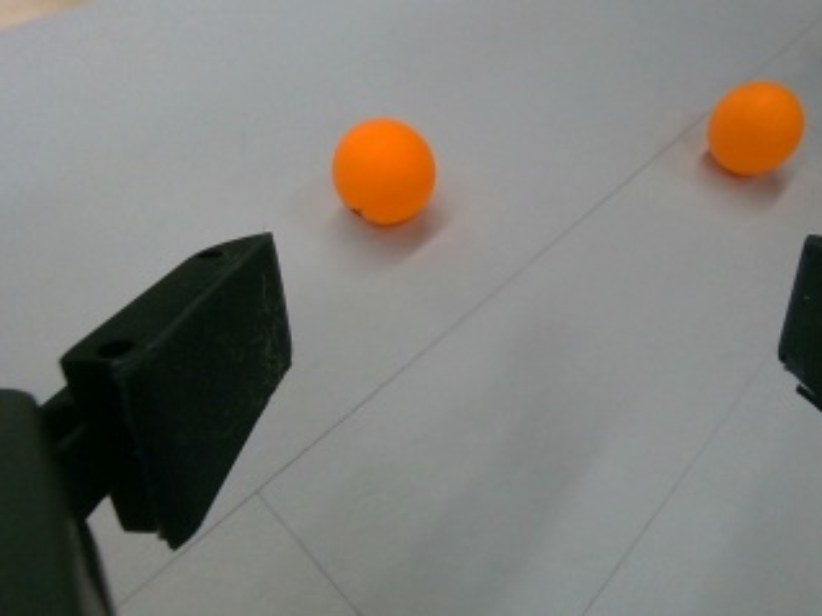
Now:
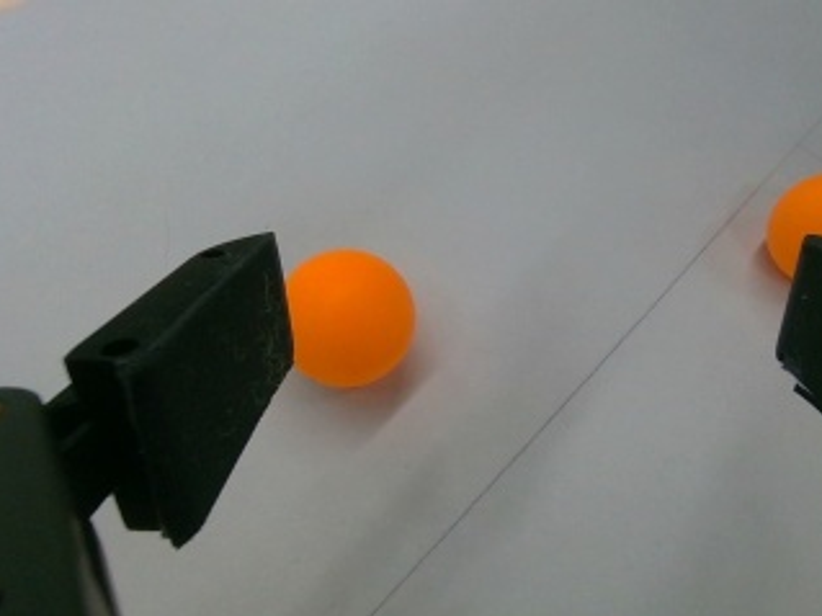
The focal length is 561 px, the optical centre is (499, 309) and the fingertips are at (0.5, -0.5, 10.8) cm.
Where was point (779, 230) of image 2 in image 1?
[715, 132]
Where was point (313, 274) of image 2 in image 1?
[355, 136]
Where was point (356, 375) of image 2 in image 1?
[389, 214]
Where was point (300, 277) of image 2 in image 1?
[347, 138]
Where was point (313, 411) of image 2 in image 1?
[352, 241]
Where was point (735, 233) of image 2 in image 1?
[685, 143]
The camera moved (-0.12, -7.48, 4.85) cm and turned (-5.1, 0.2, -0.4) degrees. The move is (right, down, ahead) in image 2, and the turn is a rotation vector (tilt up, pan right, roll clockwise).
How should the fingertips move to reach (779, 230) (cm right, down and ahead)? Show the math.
In image 1: (715, 132)
Lens distortion: small
Without the rotation = (715, 132) rotated by (5.1, -0.2, 0.4) degrees = (721, 77)
Shift in y = 77 - 230 = -153 px
Pixels from centre = 77 - 309 = -232 px
Depth = (focal length * move down - pixels from centre * move ahead) / shift = (561 * (-7.48) - (-232) * 4.85) / (-153) = (-4196.28 - (-1125.2)) / (-153) = -3071.08 / (-153) = 20.1 cm
Right of the camera = (x - centre x) * depth / focal length = (779 - 499) * 20.1 / 561 = 10.0 cm
Down from the camera = (y - centre y) * depth / focal length = (230 - 309) * 20.1 / 561 = -2.8 cm
From the fingertips = (right, down, depth) - fingertips = (10.0, -2.8, 20.1) - (0.5, -0.5, 10.8) = (9.5, -2.3, 9.3) cm
Would closing now pinch that exact spot? no
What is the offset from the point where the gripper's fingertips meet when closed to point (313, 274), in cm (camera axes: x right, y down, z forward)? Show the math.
In image 1: (355, 136)
Lens distortion: small
Without the rotation = (355, 136) rotated by (5.1, -0.2, 0.4) degrees = (350, 78)
Shift in y = 78 - 274 = -196 px
Pixels from centre = 78 - 309 = -231 px
Depth = (focal length * move down - pixels from centre * move ahead) / shift = (561 * (-7.48) - (-231) * 4.85) / (-196) = (-4196.28 - (-1120.35)) / (-196) = -3075.93 / (-196) = 15.7 cm
Right of the camera = (x - centre x) * depth / focal length = (313 - 499) * 15.7 / 561 = -5.2 cm
Down from the camera = (y - centre y) * depth / focal length = (274 - 309) * 15.7 / 561 = -1.0 cm
From the fingertips = (right, down, depth) - fingertips = (-5.2, -1.0, 15.7) - (0.5, -0.5, 10.8) = (-5.7, -0.5, 4.9) cm
Would closing now pinch that exact spot? no
